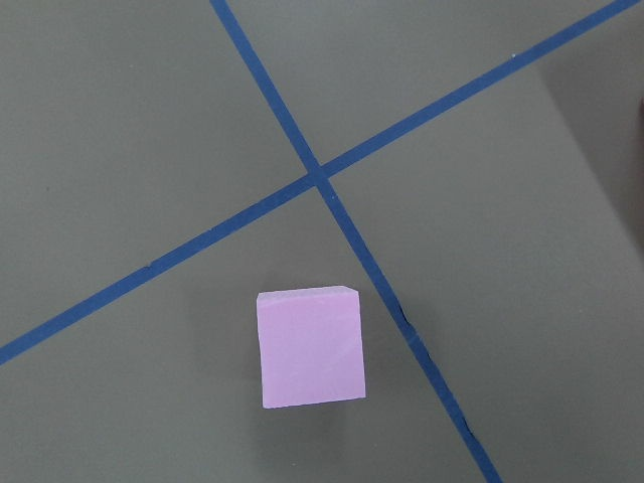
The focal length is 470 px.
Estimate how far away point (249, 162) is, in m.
0.330
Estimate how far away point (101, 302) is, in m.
0.317
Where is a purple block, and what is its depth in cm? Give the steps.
Pixel: (307, 326)
Endpoints: (261, 350), (361, 342)
Span in pixels = √((361 - 261)² + (350 - 342)²) = 100 px
Actual span ≈ 5.4 cm
Distance = focal length · actual span / span in pixels = 470 · 5.4 / 100 = 25.4 cm
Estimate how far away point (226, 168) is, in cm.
32.8
